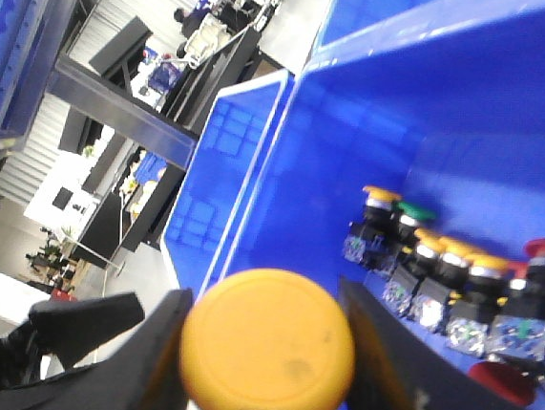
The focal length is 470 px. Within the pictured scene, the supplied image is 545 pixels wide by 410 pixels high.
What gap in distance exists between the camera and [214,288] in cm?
10.8

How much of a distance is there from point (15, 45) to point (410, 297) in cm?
71.4

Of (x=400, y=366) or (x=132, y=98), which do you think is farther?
(x=132, y=98)

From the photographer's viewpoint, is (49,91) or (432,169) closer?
(432,169)

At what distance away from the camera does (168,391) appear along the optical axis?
0.091 meters

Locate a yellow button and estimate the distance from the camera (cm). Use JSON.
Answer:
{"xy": [266, 349], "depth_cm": 9.7}

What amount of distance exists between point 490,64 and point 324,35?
0.211 metres

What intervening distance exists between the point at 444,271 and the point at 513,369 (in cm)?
10.2

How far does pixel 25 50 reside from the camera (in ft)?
2.474

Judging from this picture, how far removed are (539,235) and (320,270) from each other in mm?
219

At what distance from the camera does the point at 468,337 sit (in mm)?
358

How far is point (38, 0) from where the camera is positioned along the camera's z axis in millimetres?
746

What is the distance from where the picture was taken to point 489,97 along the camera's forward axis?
35.2cm

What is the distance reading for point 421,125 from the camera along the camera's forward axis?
1.638 feet

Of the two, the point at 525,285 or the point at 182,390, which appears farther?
the point at 525,285

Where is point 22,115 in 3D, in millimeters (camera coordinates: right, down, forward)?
(-440, -158, 814)

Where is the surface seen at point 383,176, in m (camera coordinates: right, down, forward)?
(0.121, -0.032, 0.520)

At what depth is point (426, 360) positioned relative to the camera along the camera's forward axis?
80mm
